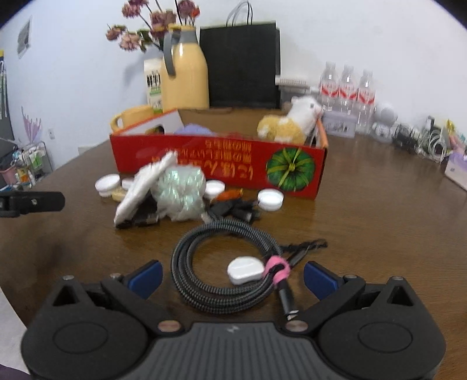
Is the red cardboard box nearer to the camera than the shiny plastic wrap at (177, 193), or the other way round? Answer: shiny plastic wrap
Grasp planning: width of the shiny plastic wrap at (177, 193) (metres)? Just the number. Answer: 0.055
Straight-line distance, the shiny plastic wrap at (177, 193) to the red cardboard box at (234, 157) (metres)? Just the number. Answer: 0.090
